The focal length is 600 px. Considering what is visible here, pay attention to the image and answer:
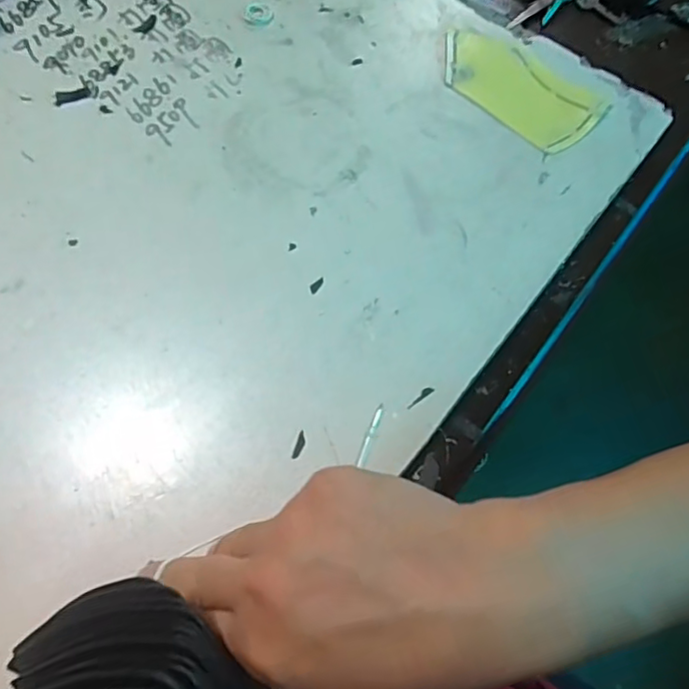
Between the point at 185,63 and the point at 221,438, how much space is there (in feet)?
0.95

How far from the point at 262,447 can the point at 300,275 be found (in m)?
0.11

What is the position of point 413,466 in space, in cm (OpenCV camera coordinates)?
(3.9, 6.9, 33.9)

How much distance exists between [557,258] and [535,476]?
2.774 ft

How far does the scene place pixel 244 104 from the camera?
1.419ft

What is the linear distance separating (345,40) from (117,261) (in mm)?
248

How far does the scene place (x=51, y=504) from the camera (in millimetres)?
320

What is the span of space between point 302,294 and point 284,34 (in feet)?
0.74

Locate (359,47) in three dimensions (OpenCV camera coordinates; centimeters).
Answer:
(1.1, -22.9, 46.0)

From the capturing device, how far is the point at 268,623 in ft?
0.64

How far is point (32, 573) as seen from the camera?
308 mm

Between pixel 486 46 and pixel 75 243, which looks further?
pixel 486 46

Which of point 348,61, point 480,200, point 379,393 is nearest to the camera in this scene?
point 379,393

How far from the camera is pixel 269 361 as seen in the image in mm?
357

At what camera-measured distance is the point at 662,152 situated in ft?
1.43

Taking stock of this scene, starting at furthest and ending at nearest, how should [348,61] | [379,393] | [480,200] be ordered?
[348,61] → [480,200] → [379,393]

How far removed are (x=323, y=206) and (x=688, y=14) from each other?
35.7 cm

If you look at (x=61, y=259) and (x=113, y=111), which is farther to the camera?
(x=113, y=111)

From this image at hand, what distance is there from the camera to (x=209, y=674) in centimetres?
19.5

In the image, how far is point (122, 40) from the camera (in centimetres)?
45.3

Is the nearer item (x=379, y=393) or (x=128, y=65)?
(x=379, y=393)

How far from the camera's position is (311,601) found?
7.58 inches

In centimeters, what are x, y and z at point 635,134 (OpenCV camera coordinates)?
(21.4, -15.4, 43.8)
